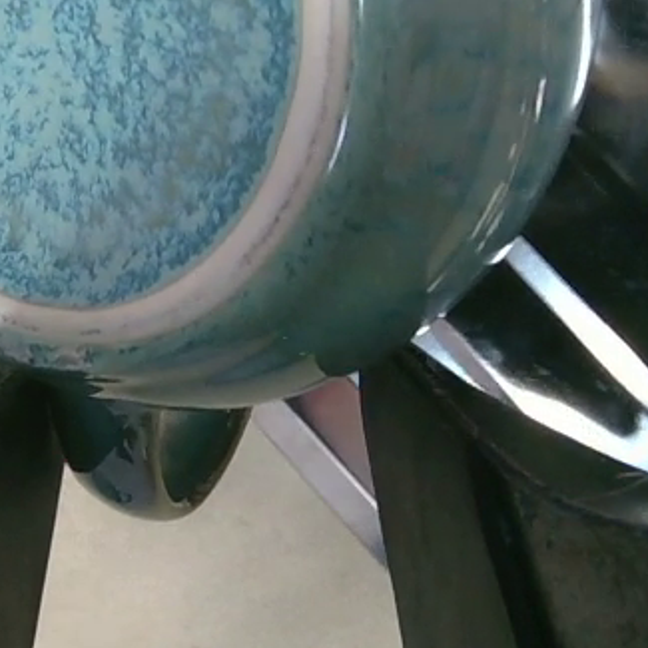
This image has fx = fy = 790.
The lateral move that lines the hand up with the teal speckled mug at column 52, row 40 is 1.7 centimetres to the left.
